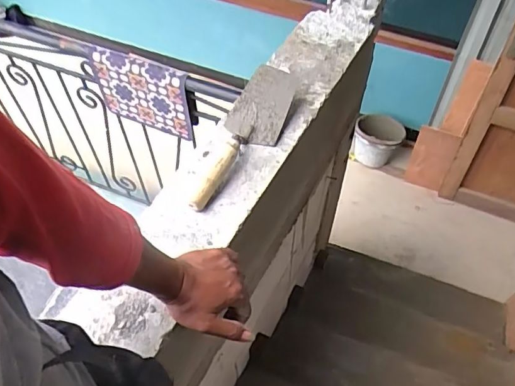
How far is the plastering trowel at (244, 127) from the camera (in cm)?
77.6
